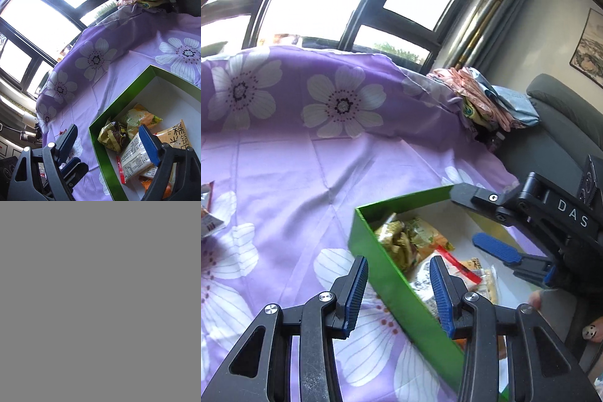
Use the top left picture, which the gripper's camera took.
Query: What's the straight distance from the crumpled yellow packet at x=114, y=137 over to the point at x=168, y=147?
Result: About 12.1 cm
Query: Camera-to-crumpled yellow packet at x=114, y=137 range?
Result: About 17.0 cm
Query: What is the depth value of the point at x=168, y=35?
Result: About 25.4 cm
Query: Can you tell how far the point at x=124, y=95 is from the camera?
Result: About 19.0 cm
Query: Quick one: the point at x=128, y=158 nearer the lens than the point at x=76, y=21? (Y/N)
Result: Y
